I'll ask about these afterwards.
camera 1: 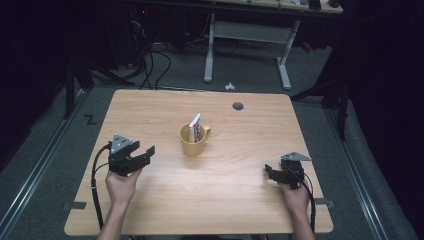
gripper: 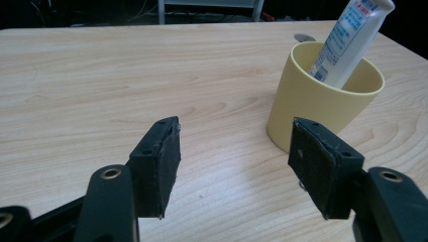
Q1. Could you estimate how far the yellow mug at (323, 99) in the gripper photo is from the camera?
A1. 18.3 centimeters.

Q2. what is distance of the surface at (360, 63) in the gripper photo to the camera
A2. 22.1 centimeters.

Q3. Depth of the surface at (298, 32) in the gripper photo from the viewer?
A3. 48.7 centimeters.

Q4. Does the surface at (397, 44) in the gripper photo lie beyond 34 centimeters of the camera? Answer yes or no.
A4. Yes.

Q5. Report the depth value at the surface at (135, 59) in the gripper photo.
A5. 33.6 centimeters.

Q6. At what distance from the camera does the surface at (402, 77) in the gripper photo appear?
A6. 41.1 centimeters.

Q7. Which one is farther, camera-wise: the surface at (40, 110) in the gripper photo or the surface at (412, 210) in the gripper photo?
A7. The surface at (40, 110) in the gripper photo.

